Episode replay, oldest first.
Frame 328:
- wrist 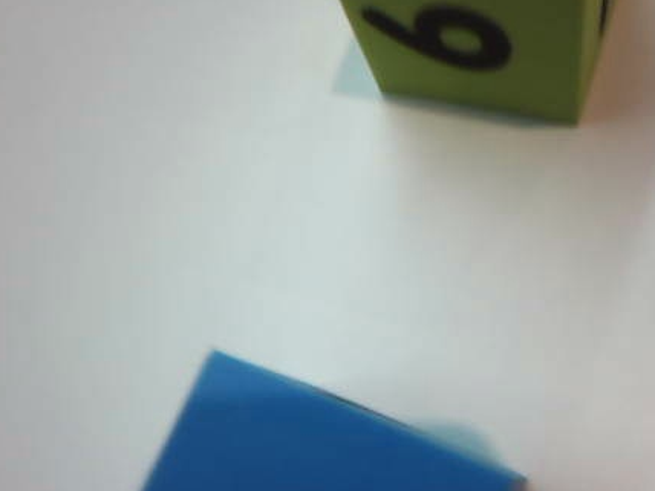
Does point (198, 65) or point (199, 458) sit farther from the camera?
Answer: It's point (198, 65).
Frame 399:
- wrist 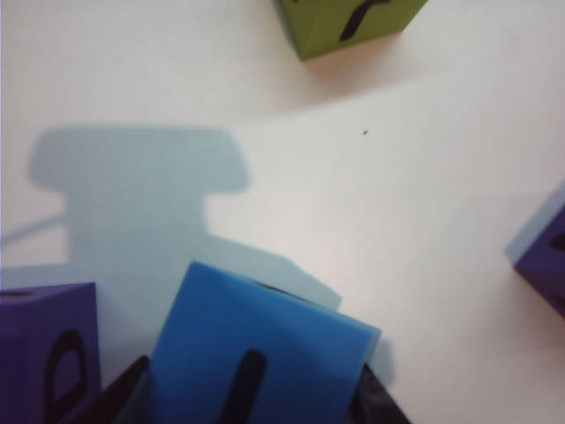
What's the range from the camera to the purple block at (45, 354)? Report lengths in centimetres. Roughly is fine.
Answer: 12 cm from the camera.
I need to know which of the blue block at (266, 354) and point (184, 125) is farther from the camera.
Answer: I think point (184, 125).
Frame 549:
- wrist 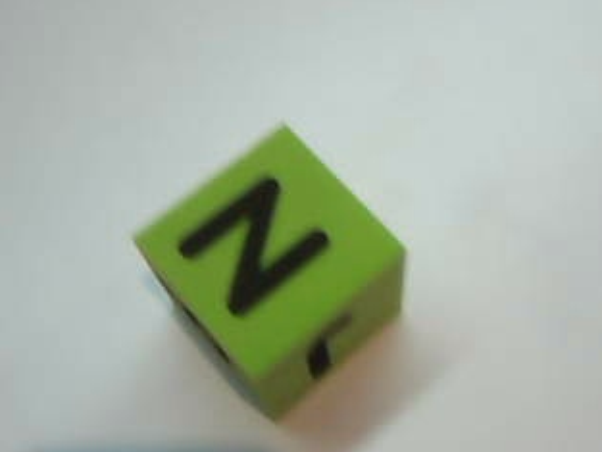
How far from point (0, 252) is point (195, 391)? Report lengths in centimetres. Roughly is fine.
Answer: The distance is about 8 cm.
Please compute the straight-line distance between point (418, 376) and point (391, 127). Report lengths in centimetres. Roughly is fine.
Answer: Roughly 8 cm.
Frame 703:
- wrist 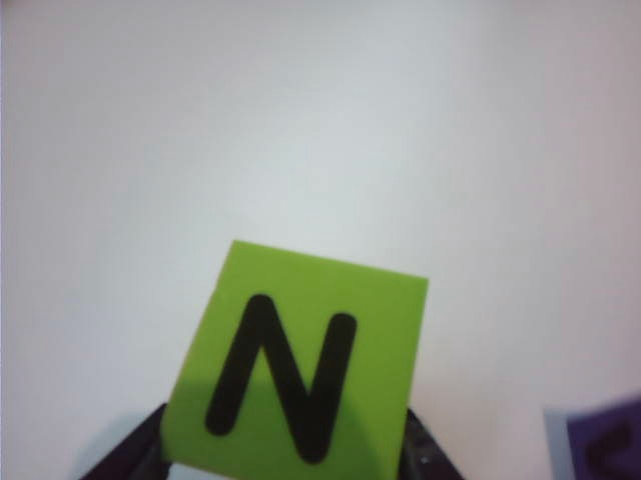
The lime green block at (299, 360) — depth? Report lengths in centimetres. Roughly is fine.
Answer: Looks like 9 cm.
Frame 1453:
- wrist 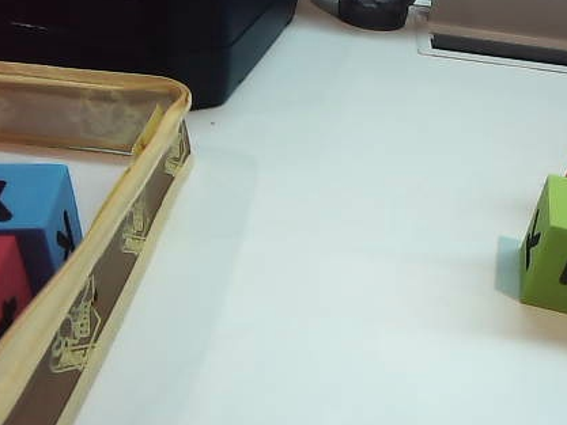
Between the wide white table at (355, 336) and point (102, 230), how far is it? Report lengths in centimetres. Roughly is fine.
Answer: My estimate is 12 cm.
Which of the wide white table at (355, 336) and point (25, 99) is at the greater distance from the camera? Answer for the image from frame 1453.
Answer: Looks like point (25, 99).
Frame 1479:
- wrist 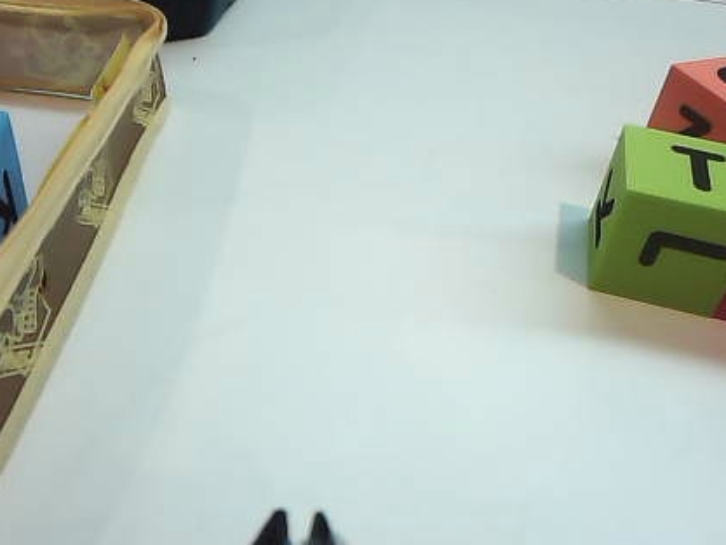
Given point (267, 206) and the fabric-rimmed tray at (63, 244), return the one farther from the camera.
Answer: It's point (267, 206).
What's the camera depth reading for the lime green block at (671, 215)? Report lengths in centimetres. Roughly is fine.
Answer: It's about 29 cm away.
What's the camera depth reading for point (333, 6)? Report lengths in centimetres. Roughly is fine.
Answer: The depth is 50 cm.
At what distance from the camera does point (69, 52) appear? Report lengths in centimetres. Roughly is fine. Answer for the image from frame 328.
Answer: 21 cm.
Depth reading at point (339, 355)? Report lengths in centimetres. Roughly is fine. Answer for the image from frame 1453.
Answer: Somewhere near 27 cm.
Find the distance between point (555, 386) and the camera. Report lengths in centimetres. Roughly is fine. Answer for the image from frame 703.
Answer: The camera is 17 cm from point (555, 386).
